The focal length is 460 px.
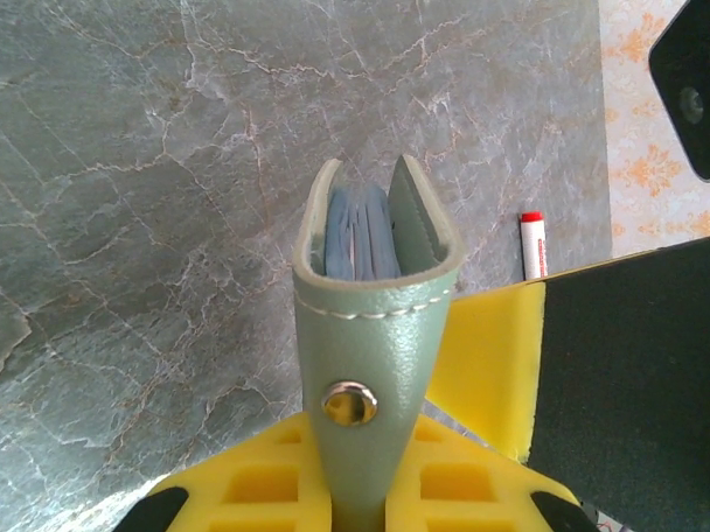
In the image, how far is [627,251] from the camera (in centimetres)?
55.4

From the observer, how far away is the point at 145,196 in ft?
0.428

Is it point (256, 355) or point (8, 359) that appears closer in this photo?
point (8, 359)

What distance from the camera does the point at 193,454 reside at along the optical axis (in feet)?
0.464

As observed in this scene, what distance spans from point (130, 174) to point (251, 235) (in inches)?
1.71

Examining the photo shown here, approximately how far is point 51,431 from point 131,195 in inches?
2.53

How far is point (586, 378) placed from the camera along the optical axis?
83 millimetres

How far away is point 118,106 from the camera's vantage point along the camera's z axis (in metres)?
0.124

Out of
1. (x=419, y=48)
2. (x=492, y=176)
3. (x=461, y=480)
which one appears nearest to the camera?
(x=461, y=480)

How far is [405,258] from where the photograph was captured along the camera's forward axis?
8.8cm

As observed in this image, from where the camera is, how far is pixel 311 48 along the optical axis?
0.178 metres

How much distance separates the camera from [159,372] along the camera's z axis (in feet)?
0.438

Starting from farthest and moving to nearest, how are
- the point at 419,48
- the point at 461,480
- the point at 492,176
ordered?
the point at 492,176, the point at 419,48, the point at 461,480

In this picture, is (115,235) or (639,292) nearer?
(639,292)

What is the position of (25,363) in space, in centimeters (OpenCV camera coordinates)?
(-7.9, 2.3, 10.9)

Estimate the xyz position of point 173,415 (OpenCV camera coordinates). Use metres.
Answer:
(-0.055, 0.045, 0.137)

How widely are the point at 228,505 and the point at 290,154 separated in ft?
0.434

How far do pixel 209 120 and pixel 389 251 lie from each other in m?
0.090

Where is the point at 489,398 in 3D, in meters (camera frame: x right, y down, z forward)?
(0.027, 0.026, 0.091)

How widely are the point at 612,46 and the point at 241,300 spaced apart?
55.0 cm

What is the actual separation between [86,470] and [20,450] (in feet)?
0.057

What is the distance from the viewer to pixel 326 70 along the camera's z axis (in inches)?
7.24

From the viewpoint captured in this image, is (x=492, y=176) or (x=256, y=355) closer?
(x=256, y=355)
